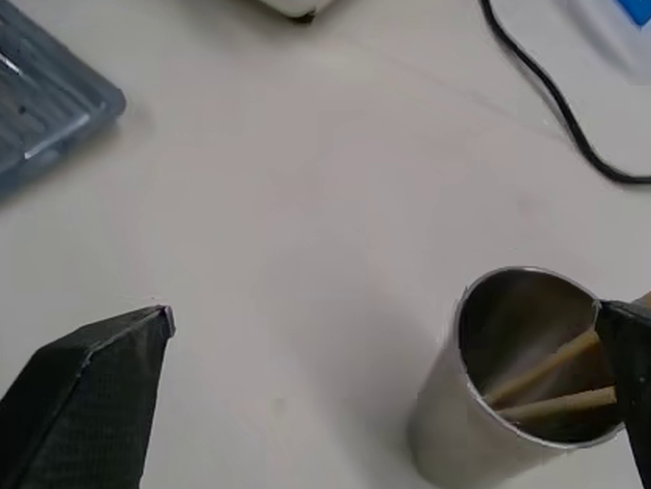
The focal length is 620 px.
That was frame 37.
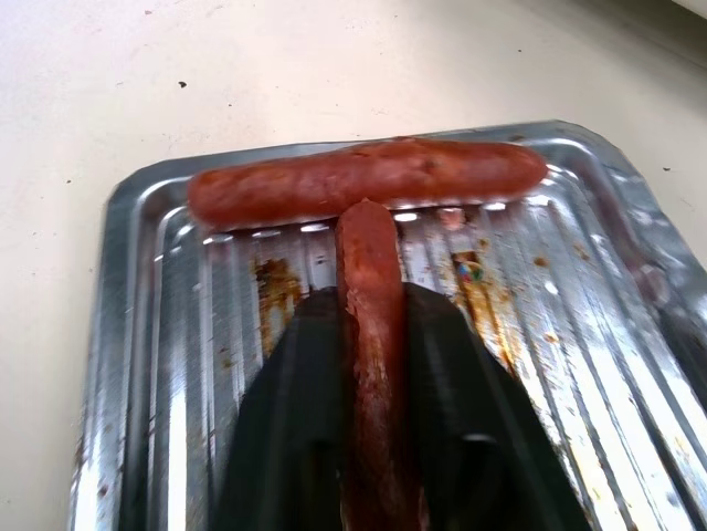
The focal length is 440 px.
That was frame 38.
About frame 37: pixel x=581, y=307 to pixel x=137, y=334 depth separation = 90 millimeters
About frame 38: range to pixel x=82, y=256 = 125 millimeters
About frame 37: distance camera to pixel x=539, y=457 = 163 millimeters
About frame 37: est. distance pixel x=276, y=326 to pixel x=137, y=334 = 156 millimeters
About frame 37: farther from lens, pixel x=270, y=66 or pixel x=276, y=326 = Pixel x=270, y=66
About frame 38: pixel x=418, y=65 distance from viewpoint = 172 millimeters
